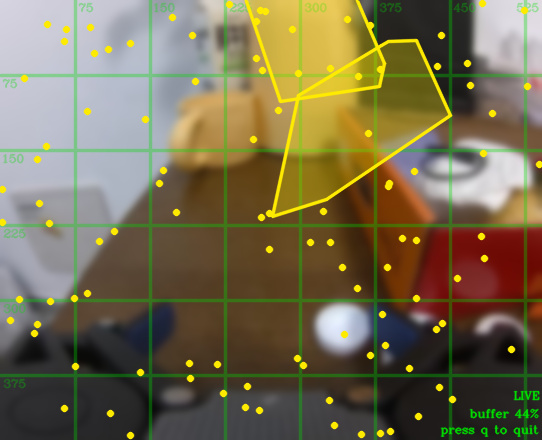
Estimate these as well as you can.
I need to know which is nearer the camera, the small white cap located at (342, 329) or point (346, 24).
Going with the small white cap located at (342, 329).
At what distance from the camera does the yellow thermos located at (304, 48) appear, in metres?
It's 0.31 m away.
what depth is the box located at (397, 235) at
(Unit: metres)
It's about 0.17 m away.
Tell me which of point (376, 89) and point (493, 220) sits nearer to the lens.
Point (493, 220) is in front.
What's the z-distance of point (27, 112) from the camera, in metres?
0.64 m, roughly.
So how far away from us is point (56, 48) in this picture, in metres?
Around 0.55 m.
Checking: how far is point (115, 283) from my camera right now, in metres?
It's 0.21 m away.
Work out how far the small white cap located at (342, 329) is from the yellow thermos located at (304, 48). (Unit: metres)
approx 0.29 m
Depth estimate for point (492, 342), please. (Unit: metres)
About 0.07 m.
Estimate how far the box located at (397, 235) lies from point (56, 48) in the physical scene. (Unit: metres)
Looks like 0.82 m.
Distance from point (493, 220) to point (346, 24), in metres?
Somewhere around 0.27 m.
